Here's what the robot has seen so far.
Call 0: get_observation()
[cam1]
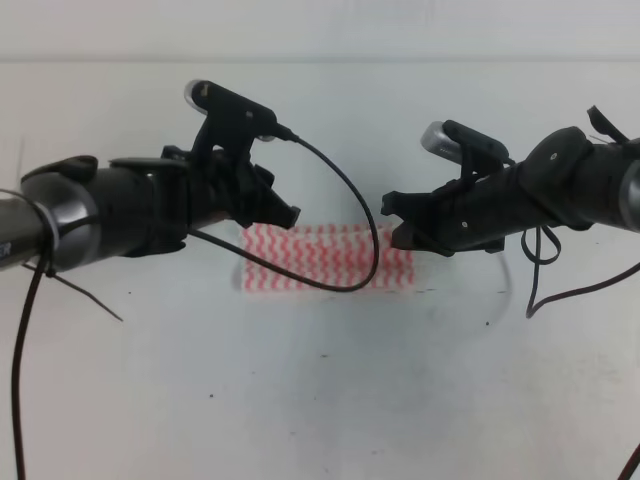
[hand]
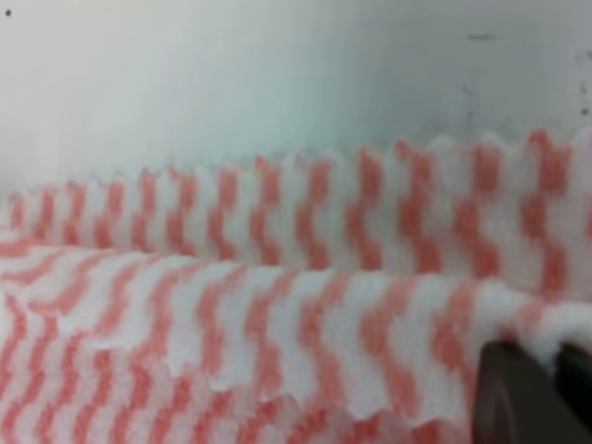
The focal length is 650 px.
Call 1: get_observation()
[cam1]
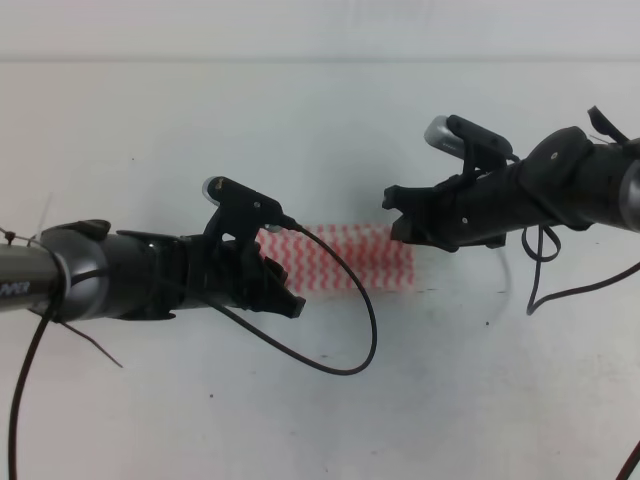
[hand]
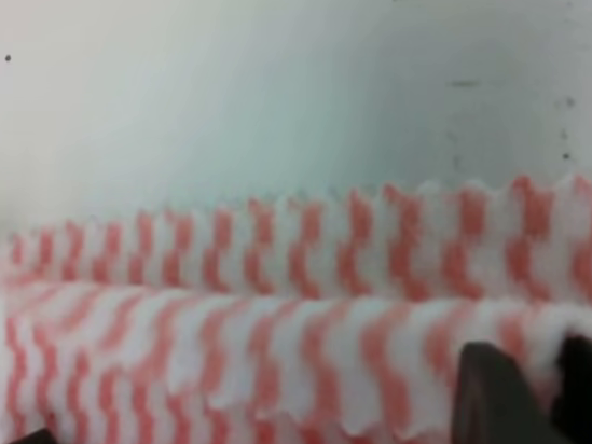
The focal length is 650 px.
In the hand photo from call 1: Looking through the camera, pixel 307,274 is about 160 mm away.
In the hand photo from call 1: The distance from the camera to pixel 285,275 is 162 mm.
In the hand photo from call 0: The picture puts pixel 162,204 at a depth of 182 mm.
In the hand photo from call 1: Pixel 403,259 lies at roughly 151 mm from the camera.
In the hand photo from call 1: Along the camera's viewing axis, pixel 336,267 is 157 mm out.
